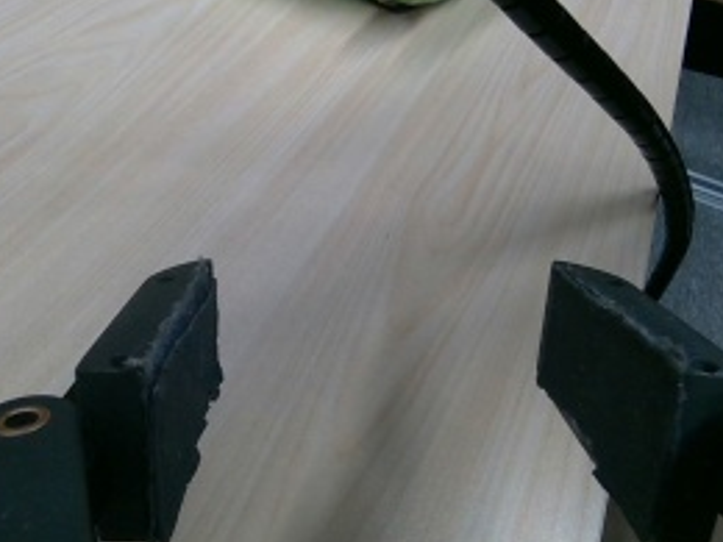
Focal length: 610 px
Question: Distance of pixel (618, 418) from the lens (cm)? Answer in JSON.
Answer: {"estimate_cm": 8.3}

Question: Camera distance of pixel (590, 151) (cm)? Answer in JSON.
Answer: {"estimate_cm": 25.8}

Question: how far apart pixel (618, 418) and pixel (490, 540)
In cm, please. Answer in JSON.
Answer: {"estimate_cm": 8.5}

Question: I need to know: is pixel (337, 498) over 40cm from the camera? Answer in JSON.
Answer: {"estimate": false}

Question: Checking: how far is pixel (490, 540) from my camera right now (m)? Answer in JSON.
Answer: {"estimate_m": 0.154}

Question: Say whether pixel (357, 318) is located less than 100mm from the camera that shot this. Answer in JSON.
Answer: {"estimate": false}

